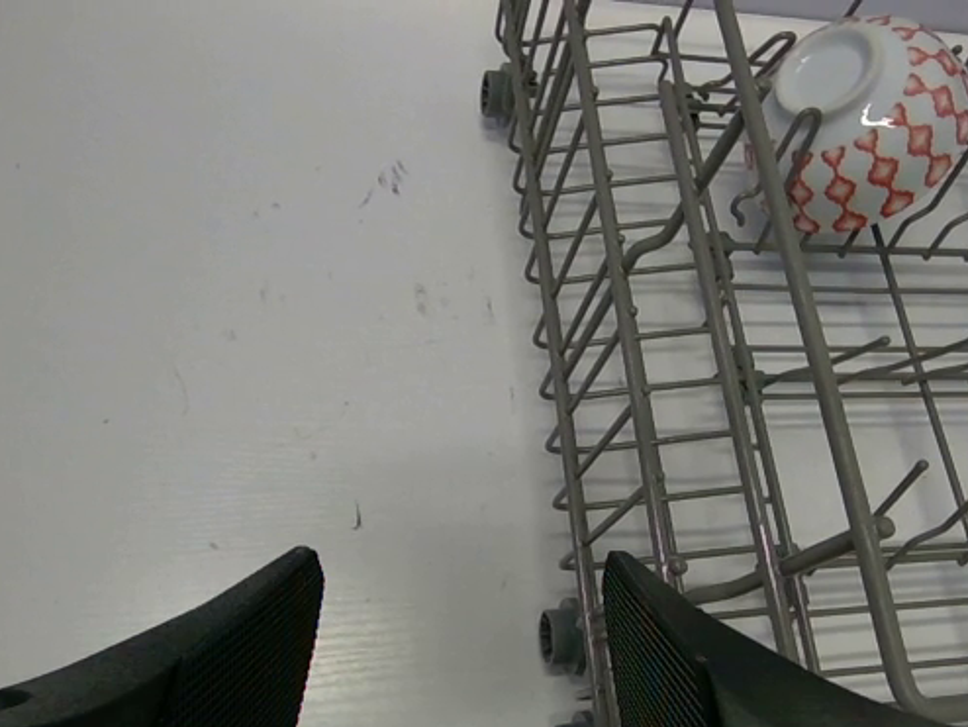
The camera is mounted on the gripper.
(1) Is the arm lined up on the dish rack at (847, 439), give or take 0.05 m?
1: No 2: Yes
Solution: 1
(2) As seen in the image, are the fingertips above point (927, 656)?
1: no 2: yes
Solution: 2
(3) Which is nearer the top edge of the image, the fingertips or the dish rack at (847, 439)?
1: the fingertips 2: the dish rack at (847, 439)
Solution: 2
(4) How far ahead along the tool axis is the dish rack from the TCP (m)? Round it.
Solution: 0.03 m
